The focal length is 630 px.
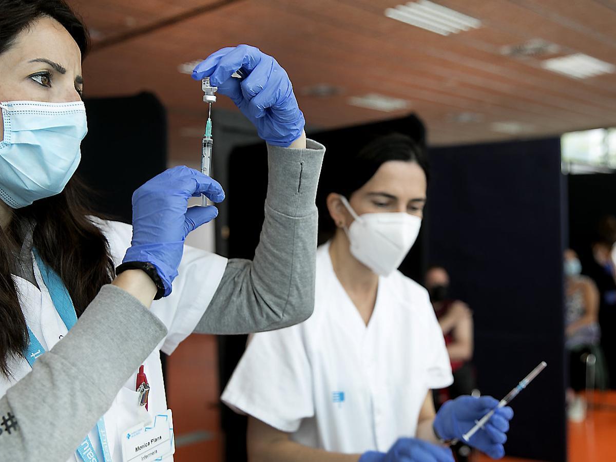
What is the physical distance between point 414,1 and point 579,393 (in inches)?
171

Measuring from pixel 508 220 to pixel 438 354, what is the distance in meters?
1.95

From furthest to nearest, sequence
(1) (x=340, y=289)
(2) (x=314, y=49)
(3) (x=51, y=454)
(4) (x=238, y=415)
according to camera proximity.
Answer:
(2) (x=314, y=49) > (4) (x=238, y=415) > (1) (x=340, y=289) > (3) (x=51, y=454)

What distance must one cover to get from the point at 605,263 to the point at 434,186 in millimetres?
2352

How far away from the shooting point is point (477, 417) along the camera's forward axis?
1.33 metres

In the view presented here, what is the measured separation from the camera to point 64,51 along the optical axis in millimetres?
885

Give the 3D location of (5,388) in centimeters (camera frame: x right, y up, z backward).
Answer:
(-38, -20, -82)

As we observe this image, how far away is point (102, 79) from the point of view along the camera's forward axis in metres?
4.63

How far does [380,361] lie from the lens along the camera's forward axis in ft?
5.07

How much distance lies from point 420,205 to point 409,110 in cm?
477

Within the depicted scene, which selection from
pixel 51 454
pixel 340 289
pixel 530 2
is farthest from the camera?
pixel 340 289

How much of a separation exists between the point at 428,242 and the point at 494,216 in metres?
0.41

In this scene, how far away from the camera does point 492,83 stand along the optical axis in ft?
16.4

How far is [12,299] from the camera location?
33.0 inches

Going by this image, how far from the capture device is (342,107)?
552 centimetres

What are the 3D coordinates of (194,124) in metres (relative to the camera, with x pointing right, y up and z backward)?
(-0.95, 0.89, -5.31)

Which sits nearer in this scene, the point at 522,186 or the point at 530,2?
the point at 530,2

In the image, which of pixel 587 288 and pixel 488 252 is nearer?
pixel 488 252

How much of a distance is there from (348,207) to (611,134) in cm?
332

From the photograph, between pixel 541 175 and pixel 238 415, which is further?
pixel 541 175

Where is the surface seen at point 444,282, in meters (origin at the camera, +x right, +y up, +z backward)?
(0.75, -0.28, -3.41)

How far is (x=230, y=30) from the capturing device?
1.72 metres

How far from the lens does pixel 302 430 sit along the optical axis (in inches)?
59.2
